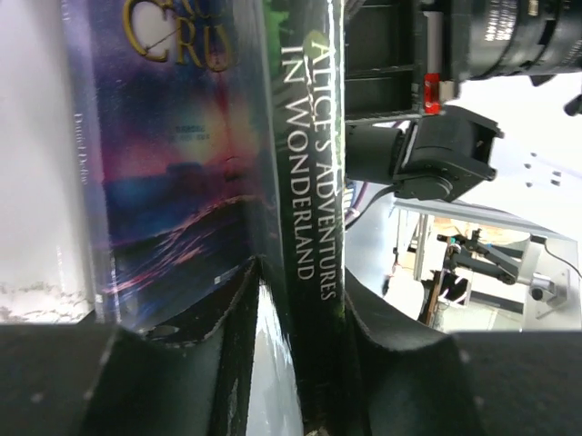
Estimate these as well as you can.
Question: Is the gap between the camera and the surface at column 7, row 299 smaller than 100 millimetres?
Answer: No.

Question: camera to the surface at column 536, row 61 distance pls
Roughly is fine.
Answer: Around 198 millimetres.

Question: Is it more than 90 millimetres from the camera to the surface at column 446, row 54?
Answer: Yes.

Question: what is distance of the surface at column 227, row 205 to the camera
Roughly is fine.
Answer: Around 214 millimetres.

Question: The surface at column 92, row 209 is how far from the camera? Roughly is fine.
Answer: Around 147 millimetres.

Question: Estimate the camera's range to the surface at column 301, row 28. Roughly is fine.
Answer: Around 72 millimetres.

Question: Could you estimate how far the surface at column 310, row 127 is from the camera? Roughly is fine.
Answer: Around 81 millimetres.

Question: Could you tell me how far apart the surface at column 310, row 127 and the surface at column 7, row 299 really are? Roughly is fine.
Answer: Around 137 millimetres.

